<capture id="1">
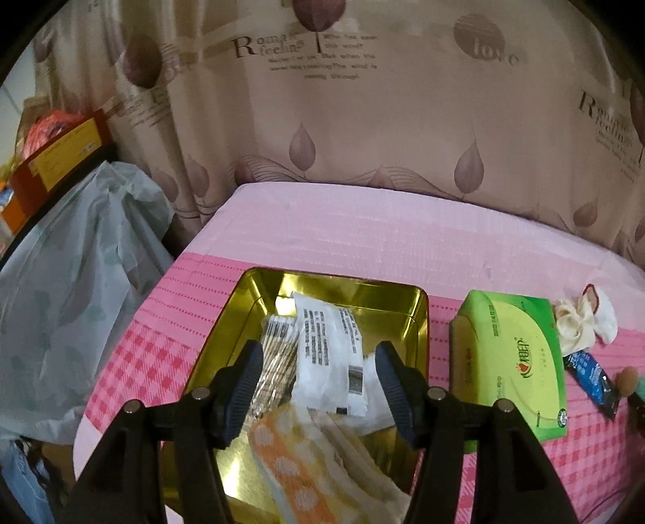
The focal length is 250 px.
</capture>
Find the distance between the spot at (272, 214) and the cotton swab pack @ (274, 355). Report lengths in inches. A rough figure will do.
10
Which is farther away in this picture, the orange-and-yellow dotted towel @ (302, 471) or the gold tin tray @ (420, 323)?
gold tin tray
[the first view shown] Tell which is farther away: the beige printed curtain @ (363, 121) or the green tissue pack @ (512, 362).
beige printed curtain
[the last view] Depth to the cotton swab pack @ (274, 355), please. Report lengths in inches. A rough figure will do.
8
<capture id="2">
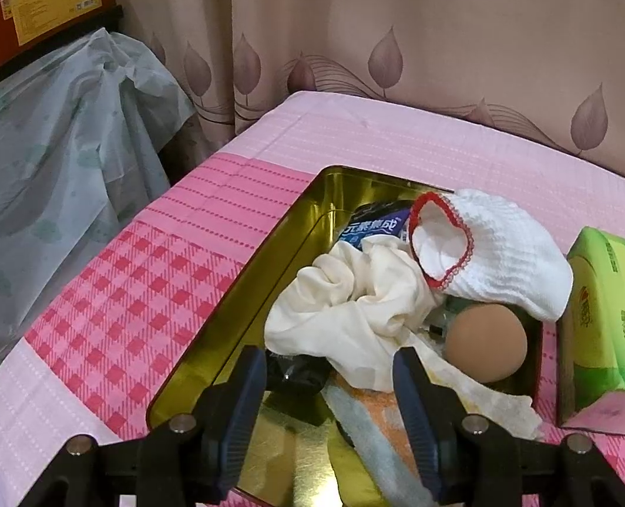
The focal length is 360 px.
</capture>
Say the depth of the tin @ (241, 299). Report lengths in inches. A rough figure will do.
8
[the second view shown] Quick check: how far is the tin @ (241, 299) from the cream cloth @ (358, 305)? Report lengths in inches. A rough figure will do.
3
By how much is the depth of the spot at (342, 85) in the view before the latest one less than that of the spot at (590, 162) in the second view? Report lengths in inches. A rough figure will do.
3
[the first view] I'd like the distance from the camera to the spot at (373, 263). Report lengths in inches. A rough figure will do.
12
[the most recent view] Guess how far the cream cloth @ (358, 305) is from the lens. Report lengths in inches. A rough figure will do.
6
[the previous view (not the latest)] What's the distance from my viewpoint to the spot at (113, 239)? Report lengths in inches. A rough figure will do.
20
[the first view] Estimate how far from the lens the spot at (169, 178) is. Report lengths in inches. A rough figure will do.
17
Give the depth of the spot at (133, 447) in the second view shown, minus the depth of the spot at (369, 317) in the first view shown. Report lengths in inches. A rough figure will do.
-7
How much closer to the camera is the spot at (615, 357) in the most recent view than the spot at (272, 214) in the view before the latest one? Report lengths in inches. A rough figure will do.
10
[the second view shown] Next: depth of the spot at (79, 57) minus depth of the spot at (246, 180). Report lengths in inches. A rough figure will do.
6
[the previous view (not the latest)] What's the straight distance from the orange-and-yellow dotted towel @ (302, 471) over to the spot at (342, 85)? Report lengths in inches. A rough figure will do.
17
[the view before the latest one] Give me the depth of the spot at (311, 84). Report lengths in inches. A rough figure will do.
12
